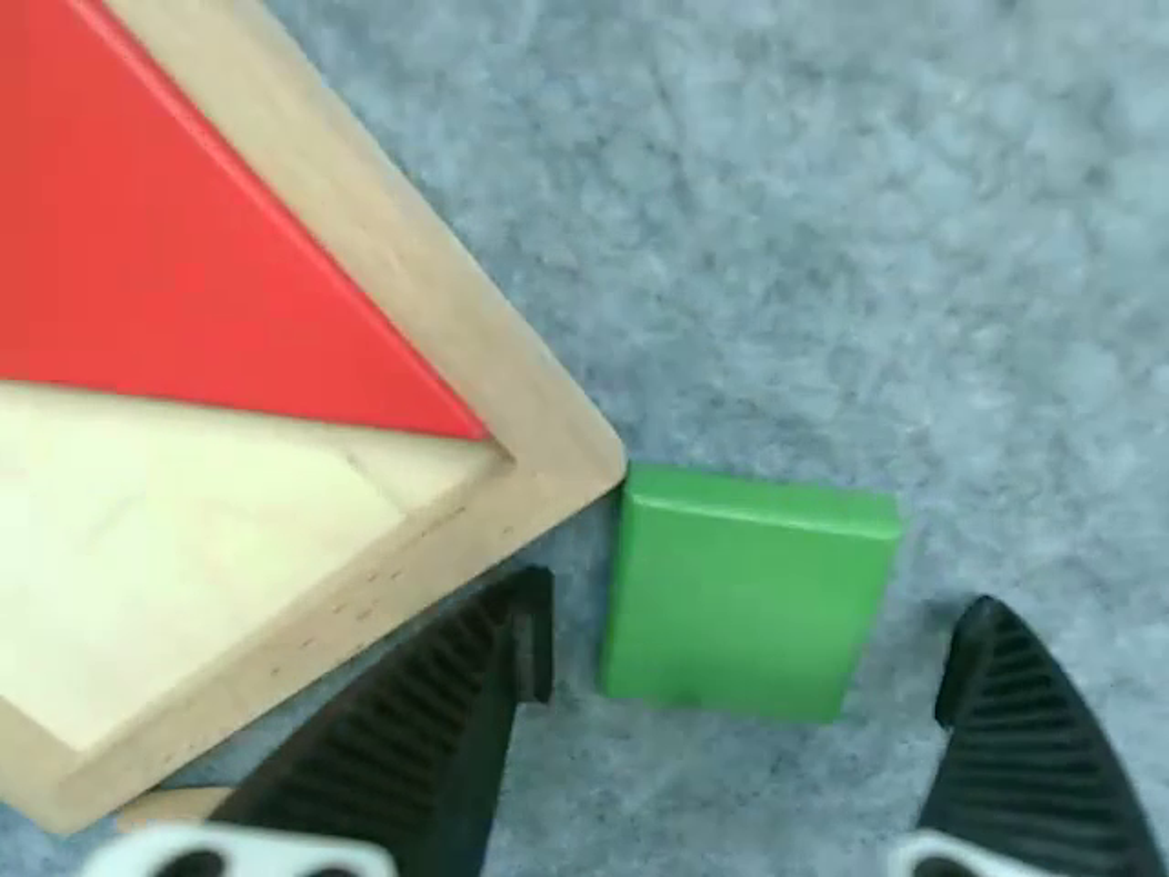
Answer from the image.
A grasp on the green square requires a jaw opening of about 3.6 centimeters.
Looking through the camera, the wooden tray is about 9.6 centimeters away.
